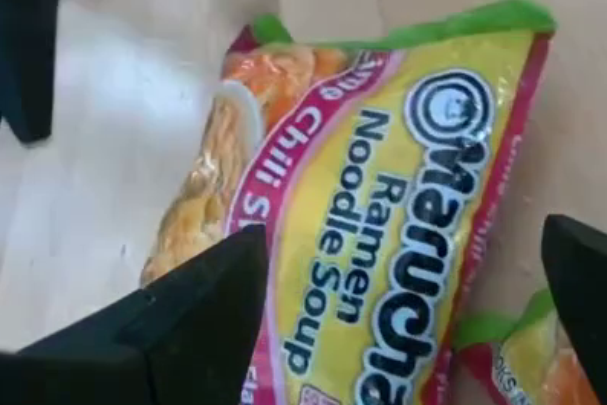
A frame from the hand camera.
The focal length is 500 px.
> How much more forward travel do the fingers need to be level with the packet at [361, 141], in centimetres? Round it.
3
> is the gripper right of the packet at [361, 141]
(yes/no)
yes
